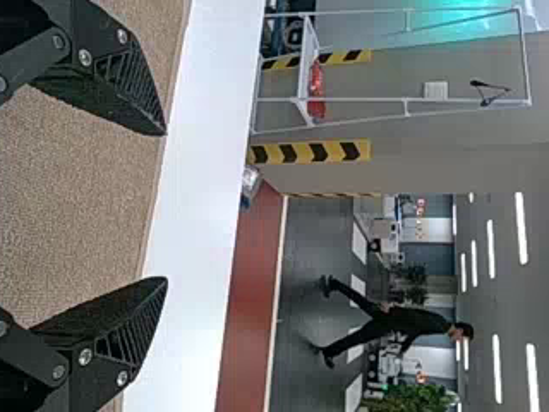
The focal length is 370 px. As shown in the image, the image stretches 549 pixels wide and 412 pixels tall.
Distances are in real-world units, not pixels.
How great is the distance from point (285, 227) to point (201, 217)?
2.921 meters

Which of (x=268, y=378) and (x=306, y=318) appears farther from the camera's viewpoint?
(x=306, y=318)

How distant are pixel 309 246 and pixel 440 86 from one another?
2381 millimetres

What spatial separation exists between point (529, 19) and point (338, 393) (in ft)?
17.099

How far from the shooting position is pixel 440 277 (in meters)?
13.049

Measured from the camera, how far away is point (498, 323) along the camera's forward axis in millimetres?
7061

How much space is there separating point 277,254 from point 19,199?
9.612 ft

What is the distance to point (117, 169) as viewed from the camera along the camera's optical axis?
319mm

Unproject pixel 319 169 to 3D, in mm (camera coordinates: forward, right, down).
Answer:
(2394, 296, -238)

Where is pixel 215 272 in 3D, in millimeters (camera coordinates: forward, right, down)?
(476, -74, 83)

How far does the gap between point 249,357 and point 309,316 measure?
4.967 feet

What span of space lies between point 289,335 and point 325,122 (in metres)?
2.113

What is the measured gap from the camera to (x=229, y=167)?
0.509m

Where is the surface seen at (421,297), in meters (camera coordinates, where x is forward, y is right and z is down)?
(13.116, 5.323, 3.333)

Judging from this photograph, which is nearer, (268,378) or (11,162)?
(11,162)

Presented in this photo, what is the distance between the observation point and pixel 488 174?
7.198ft

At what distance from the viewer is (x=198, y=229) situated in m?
0.443

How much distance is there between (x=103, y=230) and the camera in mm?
305

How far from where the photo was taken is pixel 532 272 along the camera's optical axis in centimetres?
510.2

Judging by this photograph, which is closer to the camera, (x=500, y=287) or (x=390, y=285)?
(x=500, y=287)

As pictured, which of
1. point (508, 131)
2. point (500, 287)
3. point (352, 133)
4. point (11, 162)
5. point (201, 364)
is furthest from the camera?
point (500, 287)

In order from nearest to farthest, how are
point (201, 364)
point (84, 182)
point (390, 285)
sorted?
point (84, 182)
point (201, 364)
point (390, 285)

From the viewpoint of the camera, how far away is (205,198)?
0.458 meters
